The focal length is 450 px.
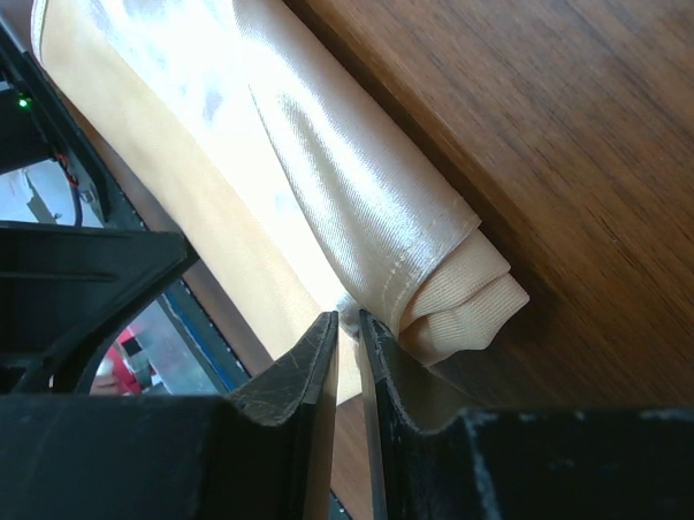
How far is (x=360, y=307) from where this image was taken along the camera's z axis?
0.447ft

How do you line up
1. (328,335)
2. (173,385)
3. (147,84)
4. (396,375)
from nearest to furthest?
(396,375), (328,335), (147,84), (173,385)

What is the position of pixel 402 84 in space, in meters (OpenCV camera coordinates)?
(0.012, -0.038, 0.097)

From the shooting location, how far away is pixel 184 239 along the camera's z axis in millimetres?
234

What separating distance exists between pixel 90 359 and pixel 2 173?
0.823 ft

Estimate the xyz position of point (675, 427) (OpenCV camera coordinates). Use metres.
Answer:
(0.024, 0.012, 0.032)

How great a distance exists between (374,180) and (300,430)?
0.056 m

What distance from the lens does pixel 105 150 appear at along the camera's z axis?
332 millimetres

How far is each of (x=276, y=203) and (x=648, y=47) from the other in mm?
110

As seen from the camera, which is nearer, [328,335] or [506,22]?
[506,22]

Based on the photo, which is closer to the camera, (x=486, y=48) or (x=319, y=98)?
(x=486, y=48)

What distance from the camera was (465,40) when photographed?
8.2 cm

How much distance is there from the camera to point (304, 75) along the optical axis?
0.101 metres

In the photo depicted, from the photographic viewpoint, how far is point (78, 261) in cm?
21.5

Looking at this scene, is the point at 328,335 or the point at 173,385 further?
the point at 173,385

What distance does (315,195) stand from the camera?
0.113 m

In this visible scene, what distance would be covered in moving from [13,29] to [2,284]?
288mm

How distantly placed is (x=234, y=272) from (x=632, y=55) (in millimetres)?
173

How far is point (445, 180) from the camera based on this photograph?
10.1 centimetres

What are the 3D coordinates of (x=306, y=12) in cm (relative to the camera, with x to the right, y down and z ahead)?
(-1.0, -5.9, 10.9)

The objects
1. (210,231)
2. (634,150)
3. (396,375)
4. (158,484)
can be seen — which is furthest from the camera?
(210,231)

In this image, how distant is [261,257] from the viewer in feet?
0.587
